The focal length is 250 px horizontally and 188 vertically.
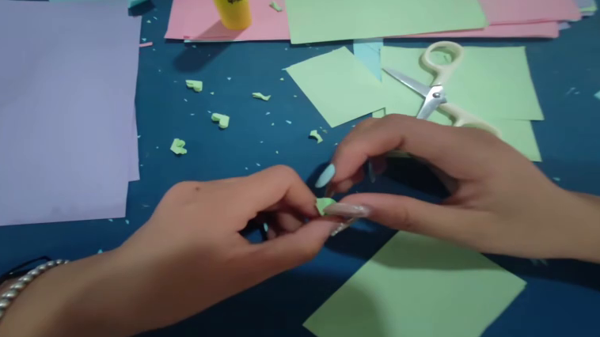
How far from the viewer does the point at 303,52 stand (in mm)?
180

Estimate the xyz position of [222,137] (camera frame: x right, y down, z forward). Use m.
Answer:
(-0.054, -0.028, 0.167)

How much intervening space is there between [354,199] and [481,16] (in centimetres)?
21.9

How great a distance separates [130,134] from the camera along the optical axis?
0.531 feet

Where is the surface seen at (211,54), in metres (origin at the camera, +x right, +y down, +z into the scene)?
(-0.069, -0.118, 0.175)

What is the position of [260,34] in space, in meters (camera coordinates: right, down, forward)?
(-0.030, -0.139, 0.177)

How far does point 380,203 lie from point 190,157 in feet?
0.406

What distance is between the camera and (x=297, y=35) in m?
0.177

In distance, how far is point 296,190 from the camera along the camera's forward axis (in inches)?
4.39

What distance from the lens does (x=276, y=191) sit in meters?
0.105

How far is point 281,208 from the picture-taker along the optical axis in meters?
0.127

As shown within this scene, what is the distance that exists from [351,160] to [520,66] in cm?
19.0

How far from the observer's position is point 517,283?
0.529 ft

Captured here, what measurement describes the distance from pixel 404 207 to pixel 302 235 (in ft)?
0.151

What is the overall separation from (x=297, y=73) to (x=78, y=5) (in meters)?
0.207

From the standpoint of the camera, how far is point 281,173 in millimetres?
111

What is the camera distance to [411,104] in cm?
17.7
